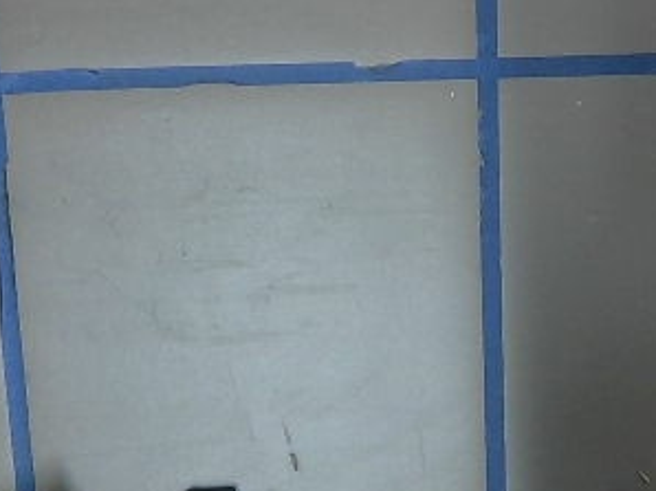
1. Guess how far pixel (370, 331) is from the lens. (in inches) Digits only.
20.2
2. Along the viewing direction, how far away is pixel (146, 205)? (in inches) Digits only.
20.4
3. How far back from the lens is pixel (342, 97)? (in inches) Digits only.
19.6
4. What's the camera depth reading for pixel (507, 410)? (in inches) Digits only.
20.0
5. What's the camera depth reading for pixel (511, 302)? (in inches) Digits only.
19.7
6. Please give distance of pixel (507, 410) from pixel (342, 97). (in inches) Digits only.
6.9
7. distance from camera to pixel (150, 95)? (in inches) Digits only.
20.1
